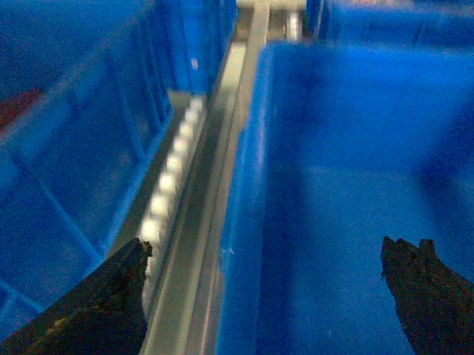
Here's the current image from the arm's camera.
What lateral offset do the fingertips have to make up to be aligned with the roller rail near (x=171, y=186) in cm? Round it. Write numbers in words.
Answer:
ten centimetres left
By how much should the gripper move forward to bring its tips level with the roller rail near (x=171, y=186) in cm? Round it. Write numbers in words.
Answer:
twenty-seven centimetres
